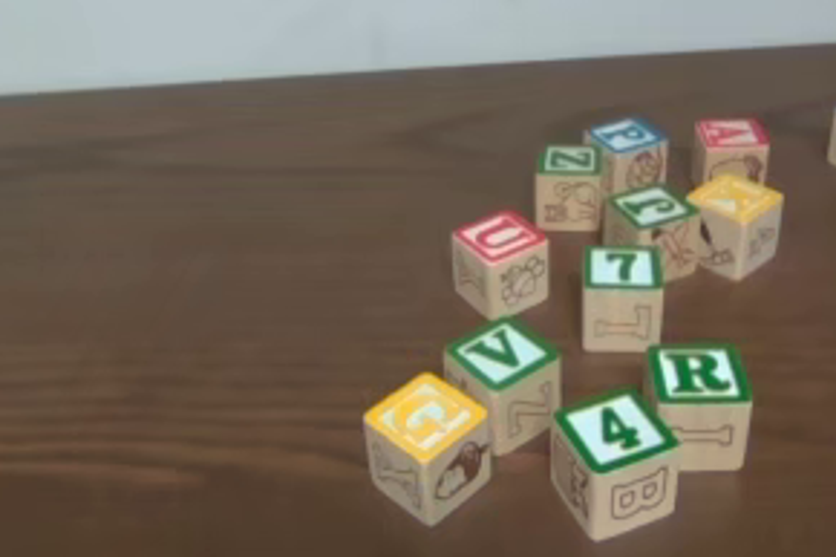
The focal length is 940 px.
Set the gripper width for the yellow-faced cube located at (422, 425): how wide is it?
Close to 4.4 centimetres.
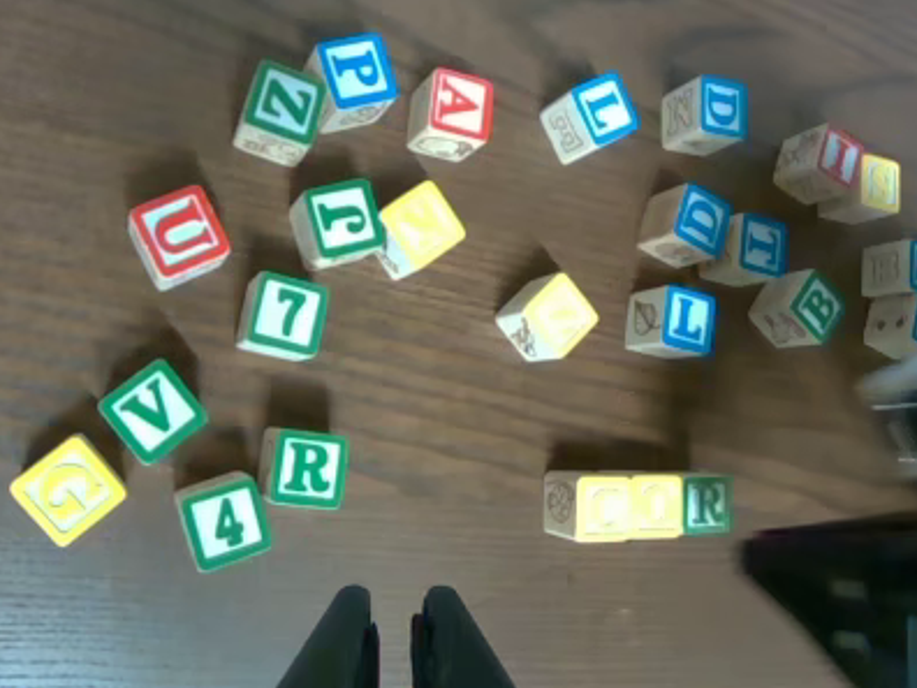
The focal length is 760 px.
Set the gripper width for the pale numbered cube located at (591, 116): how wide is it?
Close to 4.1 centimetres.
